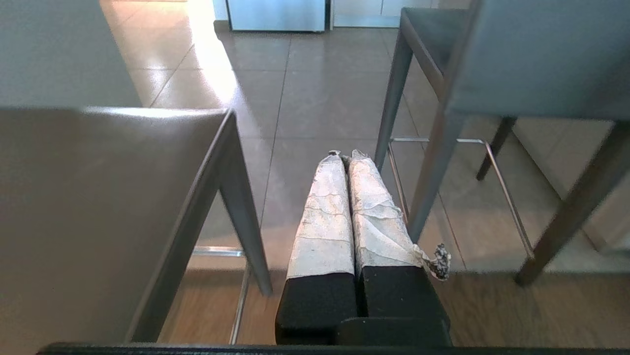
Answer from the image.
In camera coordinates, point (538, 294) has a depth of 887 millimeters.
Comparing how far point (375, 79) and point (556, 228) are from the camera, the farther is point (375, 79).
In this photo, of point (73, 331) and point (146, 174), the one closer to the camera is point (73, 331).
